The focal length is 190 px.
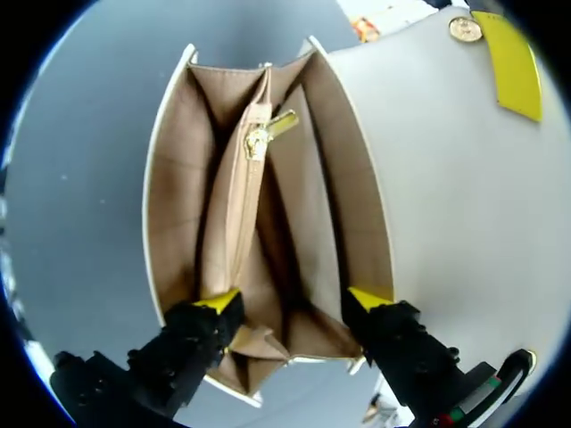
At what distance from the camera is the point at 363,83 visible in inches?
12.65

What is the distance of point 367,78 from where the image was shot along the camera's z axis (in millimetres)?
329

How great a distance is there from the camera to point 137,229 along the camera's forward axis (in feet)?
0.379

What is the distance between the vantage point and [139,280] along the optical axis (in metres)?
0.114

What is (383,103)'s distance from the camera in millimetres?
333

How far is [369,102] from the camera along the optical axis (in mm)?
329
